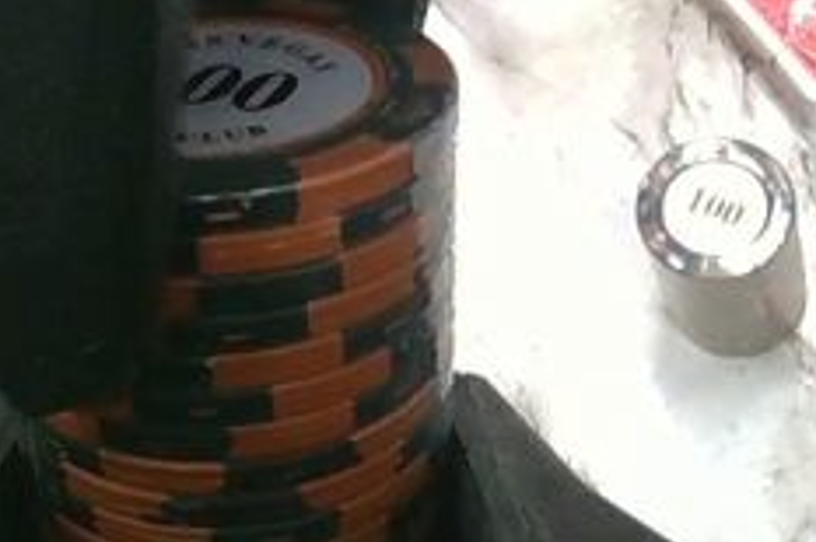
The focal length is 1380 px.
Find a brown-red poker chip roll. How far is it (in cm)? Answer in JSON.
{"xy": [274, 295], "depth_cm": 9.9}
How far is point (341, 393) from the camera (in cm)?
10.6
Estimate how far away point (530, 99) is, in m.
0.457
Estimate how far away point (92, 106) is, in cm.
8.2
